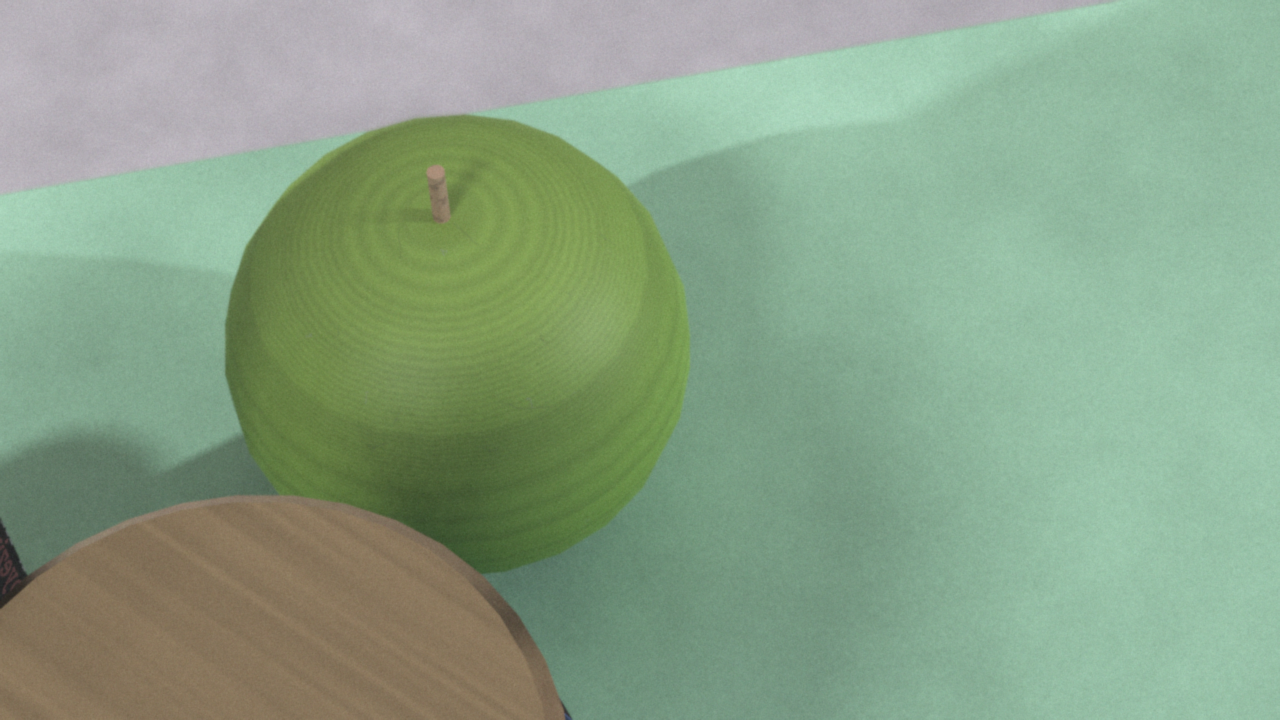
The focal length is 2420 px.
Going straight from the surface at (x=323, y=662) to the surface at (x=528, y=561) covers 13 centimeters.
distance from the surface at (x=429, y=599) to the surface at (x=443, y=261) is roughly 11 centimeters
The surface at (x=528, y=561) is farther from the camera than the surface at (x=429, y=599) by 12 centimeters.
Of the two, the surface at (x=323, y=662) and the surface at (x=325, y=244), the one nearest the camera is the surface at (x=323, y=662).
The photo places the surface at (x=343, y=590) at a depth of 24 centimeters.
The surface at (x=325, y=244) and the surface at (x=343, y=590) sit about 11 centimeters from each other.
